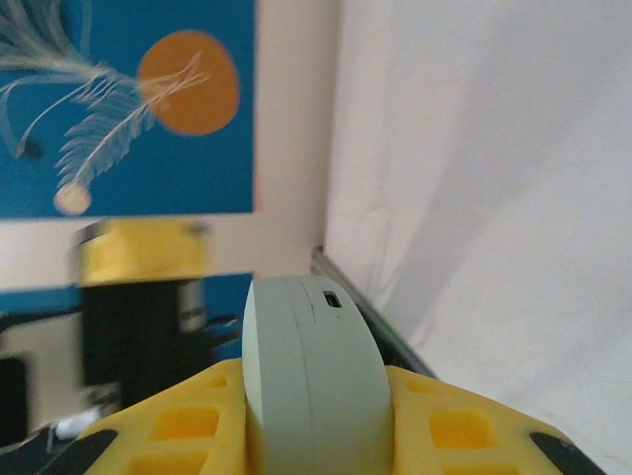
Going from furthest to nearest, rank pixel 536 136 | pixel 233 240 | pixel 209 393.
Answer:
pixel 233 240, pixel 536 136, pixel 209 393

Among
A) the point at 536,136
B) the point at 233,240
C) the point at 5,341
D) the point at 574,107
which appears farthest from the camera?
the point at 233,240

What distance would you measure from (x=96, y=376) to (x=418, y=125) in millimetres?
401

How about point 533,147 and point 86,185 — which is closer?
point 533,147

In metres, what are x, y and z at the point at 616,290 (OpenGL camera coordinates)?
(0.195, -0.034, -0.260)

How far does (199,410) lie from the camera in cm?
6.9

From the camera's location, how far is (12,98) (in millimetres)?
597

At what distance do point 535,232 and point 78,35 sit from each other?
66.7cm

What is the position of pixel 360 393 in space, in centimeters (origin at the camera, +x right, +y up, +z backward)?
(0.8, -2.8, -7.3)

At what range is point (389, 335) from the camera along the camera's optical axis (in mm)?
544

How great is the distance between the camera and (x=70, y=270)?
0.704 meters

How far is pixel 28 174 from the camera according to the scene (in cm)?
63.6

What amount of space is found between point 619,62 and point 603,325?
0.556 ft

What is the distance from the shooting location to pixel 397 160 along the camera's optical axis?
0.509 meters

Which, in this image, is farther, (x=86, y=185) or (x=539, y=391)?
(x=86, y=185)

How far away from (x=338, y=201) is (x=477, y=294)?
1.181 feet

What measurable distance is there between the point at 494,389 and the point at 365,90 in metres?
0.424

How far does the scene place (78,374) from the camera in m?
0.204

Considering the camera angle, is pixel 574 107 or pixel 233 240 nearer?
pixel 574 107

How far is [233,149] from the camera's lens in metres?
0.723

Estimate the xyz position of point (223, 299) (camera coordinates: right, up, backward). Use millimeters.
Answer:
(-187, -125, -816)

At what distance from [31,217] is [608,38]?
0.775 metres

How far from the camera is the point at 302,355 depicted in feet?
0.238
